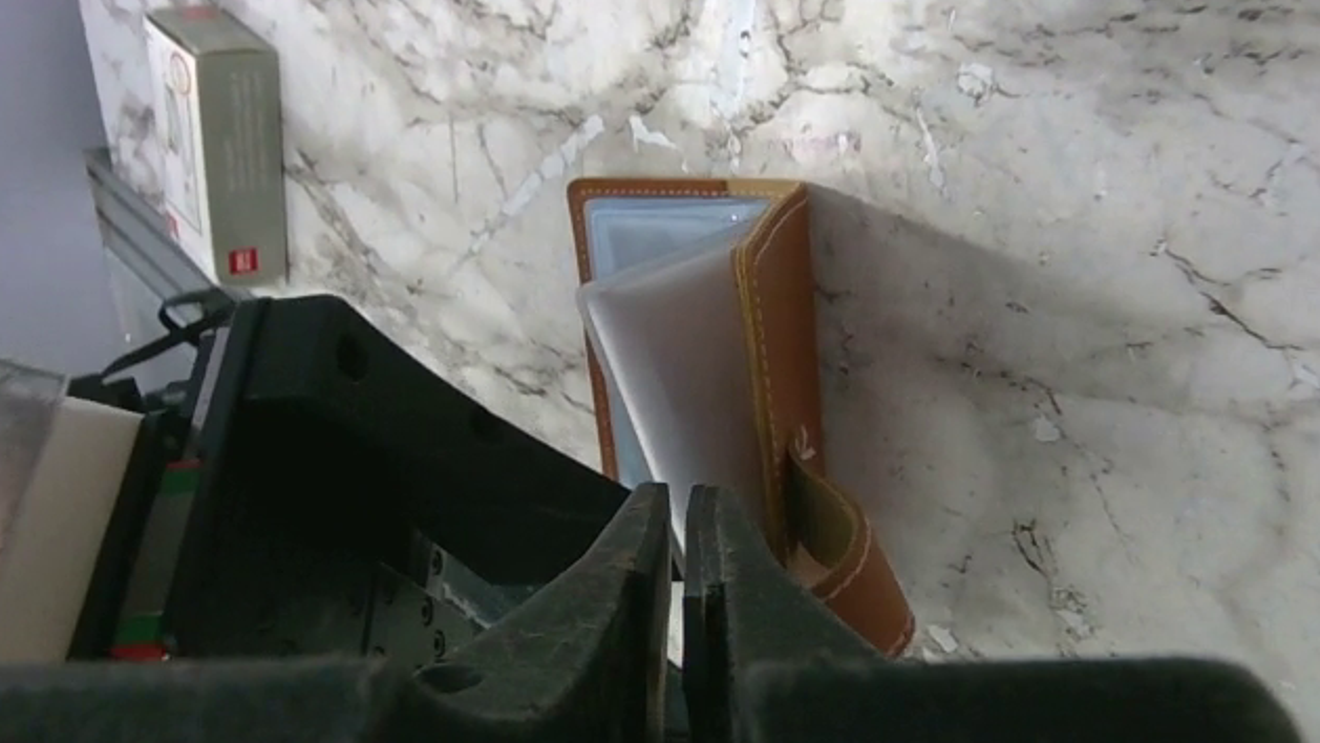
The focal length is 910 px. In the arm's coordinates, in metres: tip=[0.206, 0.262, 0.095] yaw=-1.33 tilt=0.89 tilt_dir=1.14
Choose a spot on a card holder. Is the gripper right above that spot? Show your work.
Card holder: pixel (678, 273)
Going straight down, the gripper lands at: (950, 368)
Gap right in the image ≈ -0.034 m
Gap up in the image ≈ 0.026 m
Image right, in the arm's axes = (cos(yaw), sin(yaw)) = (cos(-1.33), sin(-1.33)) = (0.238, -0.971)
Image up, in the arm's axes = (-sin(yaw), cos(yaw)) = (0.971, 0.238)
Move = gap right × image right + gap up × image up = -0.034 × (0.238, -0.971) + 0.026 × (0.971, 0.238) = (0.017, 0.039) m
Target = tip + move = (0.206, 0.262) + (0.017, 0.039) = (0.223, 0.301) m
Distance to move = √(0.017² + 0.039²) = 0.043 m
Lined up (within 0.02 m)? 0.043 ≥ 0.02, so no
